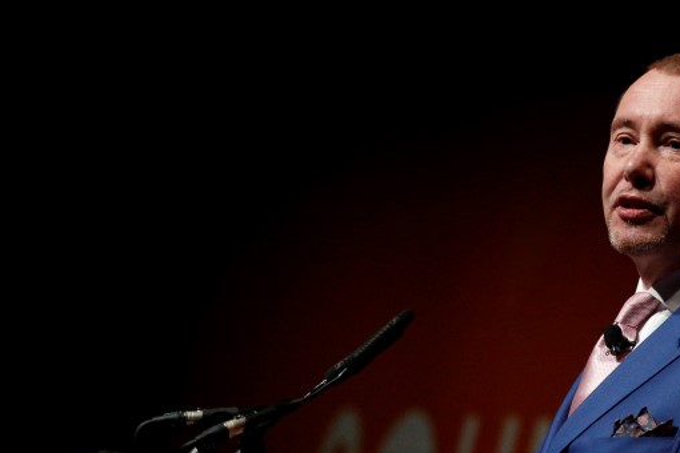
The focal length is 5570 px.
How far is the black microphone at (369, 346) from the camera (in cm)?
573.7
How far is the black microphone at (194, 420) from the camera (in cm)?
567.1
